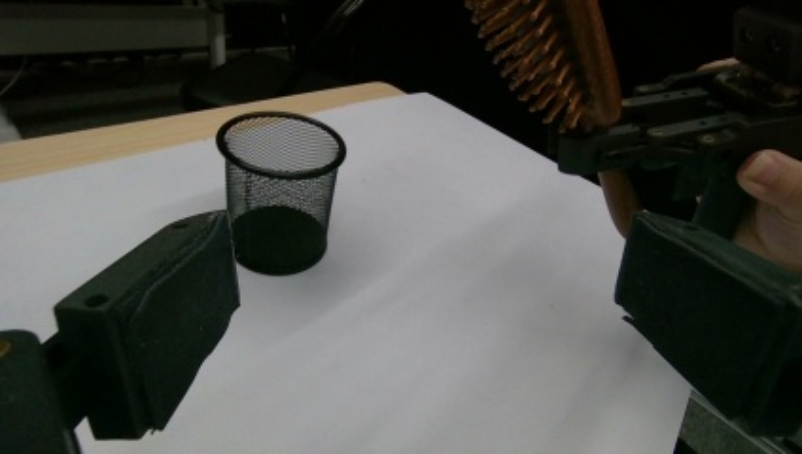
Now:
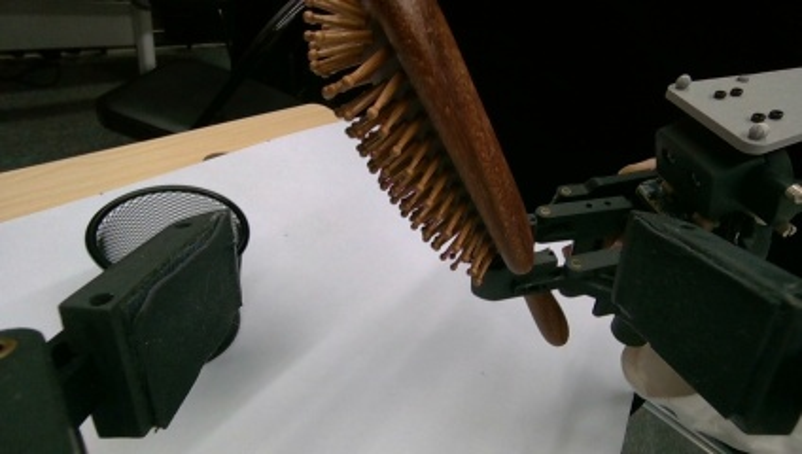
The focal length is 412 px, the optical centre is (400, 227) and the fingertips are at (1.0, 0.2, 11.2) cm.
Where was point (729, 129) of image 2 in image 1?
out of view
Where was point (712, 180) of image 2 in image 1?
[791, 38]
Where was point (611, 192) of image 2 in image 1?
[689, 84]
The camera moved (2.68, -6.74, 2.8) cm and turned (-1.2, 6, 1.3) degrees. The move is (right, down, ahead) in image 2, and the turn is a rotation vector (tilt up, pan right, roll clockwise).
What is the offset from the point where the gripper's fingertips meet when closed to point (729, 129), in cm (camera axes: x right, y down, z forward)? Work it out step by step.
In image 1: out of view, so can't triangulate
Depth by eye ≈ 15.9 cm
Right of the camera = (x - centre x) × depth / focal length = (729 - 400) × 15.9 / 412 = 12.7 cm
Down from the camera = (y - centre y) × depth / focal length = (129 - 227) × 15.9 / 412 = -3.8 cm
Offset = (right, down, depth) - fingertips = (12.7, -3.8, 15.9) - (1.0, 0.2, 11.2) = (11.7, -4.0, 4.7) cm
Between the fingers? no
